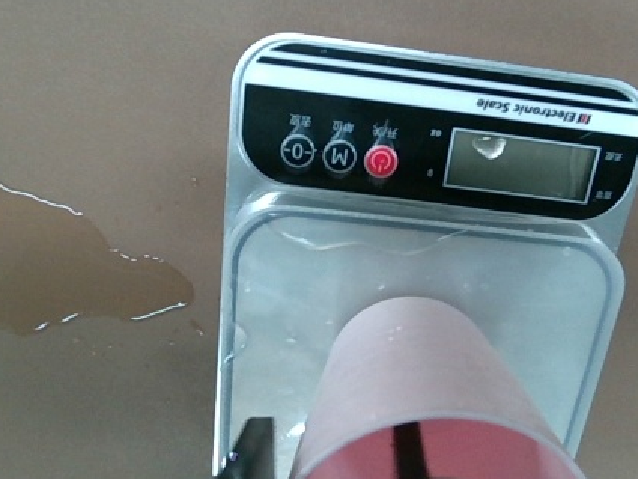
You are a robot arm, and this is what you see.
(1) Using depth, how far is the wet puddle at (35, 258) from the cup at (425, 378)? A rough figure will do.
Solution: Approx. 171 mm.
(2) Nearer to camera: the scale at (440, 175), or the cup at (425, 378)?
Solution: The cup.
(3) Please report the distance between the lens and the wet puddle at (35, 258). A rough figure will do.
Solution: Approx. 242 mm.
